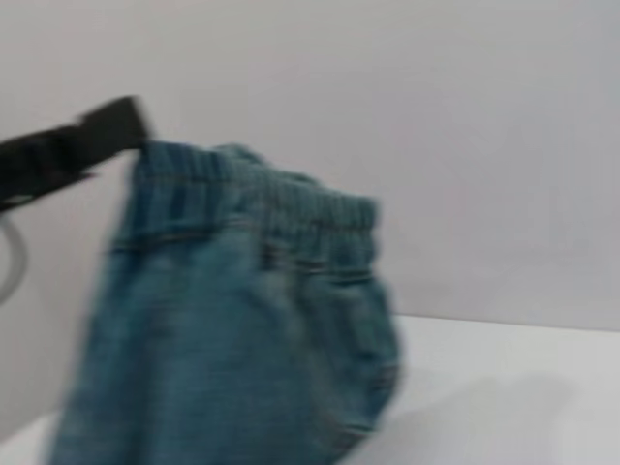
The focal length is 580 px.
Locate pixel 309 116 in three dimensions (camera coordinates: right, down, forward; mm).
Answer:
(-6, -99, 493)

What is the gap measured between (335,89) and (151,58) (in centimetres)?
24.6

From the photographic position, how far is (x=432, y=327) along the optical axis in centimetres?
49.6

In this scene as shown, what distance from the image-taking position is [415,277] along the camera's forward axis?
1.643 ft

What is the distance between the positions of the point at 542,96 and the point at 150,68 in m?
0.416

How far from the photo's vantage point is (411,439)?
1.249 ft

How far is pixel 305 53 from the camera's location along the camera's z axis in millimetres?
462

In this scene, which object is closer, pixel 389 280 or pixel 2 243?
pixel 389 280

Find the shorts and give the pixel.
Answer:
(241, 319)

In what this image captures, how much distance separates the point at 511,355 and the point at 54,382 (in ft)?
2.360

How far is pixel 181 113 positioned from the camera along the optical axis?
61.8 cm

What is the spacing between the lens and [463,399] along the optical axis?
0.396 meters

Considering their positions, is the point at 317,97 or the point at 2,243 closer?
the point at 317,97

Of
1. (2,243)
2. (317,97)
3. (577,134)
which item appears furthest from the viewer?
(2,243)

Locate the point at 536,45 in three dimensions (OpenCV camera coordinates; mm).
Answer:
(125, -108, 337)

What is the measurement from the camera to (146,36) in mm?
593

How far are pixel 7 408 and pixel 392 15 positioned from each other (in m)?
0.751

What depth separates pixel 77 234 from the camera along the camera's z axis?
87.4 centimetres
